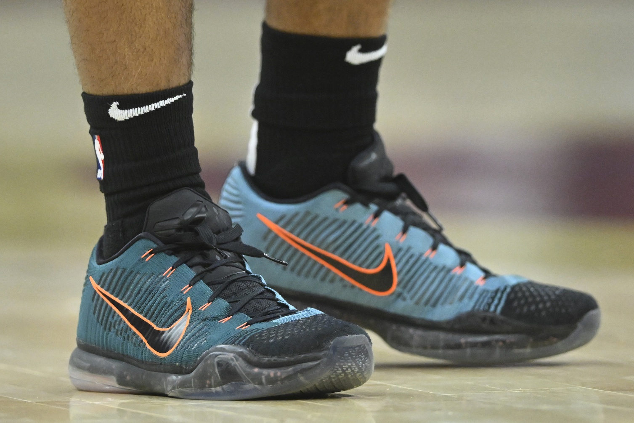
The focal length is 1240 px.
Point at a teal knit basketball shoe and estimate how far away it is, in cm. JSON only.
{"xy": [403, 271], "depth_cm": 95.0}
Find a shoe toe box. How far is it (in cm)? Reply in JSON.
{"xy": [546, 304], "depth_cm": 92.1}
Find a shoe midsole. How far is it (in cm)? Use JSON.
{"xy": [438, 331], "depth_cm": 93.5}
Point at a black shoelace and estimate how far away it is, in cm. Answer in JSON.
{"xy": [409, 216], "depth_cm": 97.4}
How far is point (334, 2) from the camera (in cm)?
96.7
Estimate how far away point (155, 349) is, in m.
0.80
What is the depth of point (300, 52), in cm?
96.9
